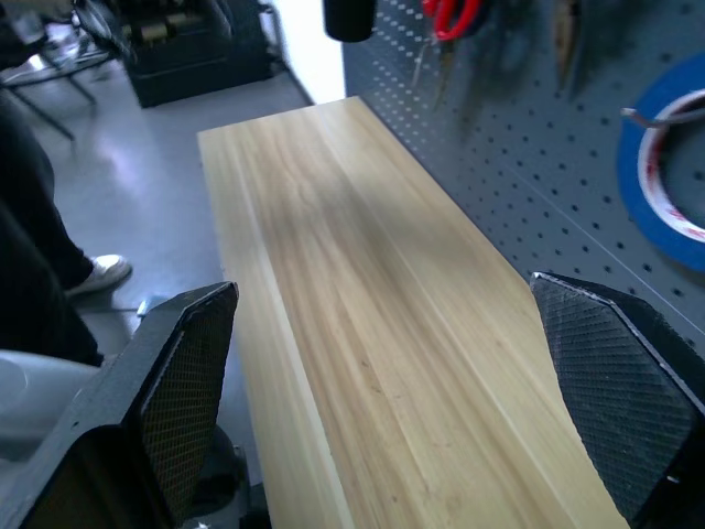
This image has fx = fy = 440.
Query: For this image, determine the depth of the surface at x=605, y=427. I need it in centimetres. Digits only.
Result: 7.6
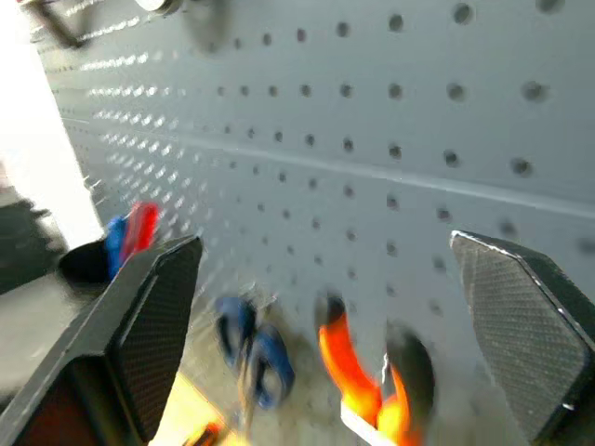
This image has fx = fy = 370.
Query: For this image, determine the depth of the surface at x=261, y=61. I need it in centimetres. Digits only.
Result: 19.5
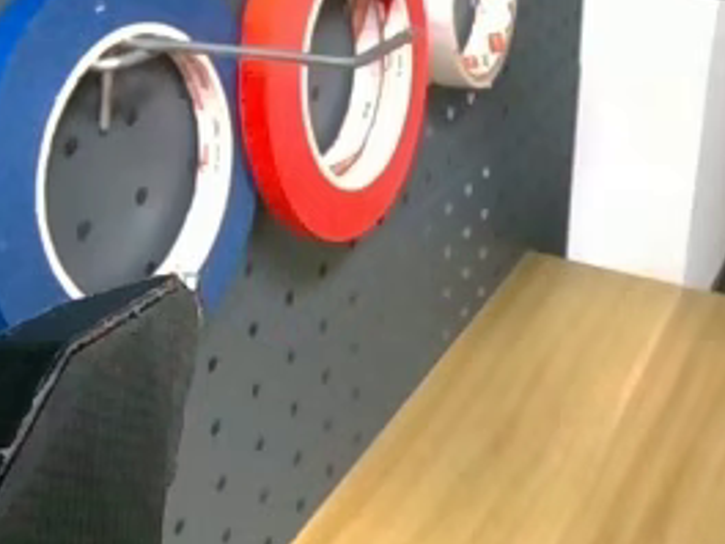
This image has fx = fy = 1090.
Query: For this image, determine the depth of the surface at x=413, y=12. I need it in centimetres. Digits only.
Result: 40.9
